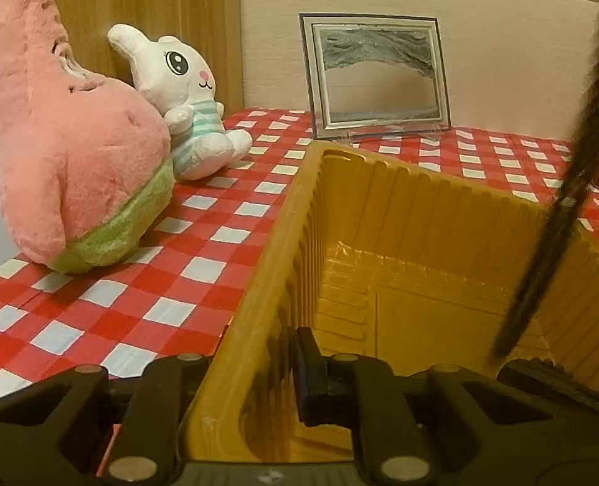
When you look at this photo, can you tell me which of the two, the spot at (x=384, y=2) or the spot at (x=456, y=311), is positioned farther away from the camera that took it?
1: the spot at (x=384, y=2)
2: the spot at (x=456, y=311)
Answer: 1
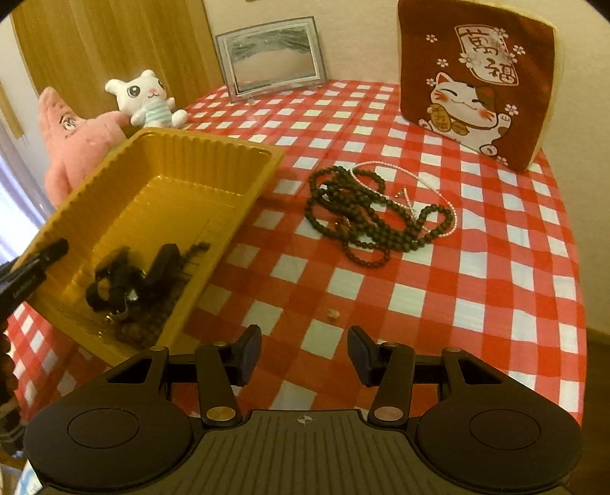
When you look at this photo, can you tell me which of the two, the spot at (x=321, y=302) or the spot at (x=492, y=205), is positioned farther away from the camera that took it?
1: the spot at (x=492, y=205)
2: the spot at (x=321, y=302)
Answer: 1
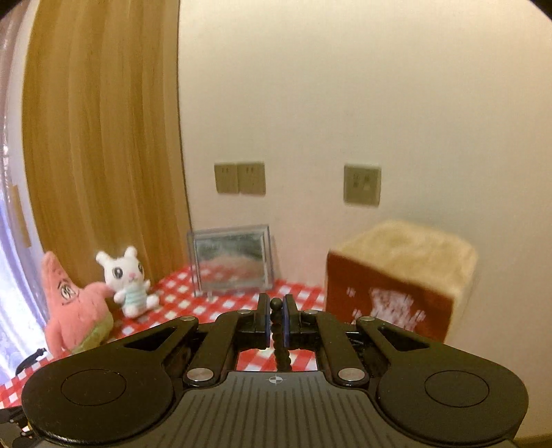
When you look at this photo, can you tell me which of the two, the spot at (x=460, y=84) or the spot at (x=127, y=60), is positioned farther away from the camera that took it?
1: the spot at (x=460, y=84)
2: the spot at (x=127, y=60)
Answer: 2
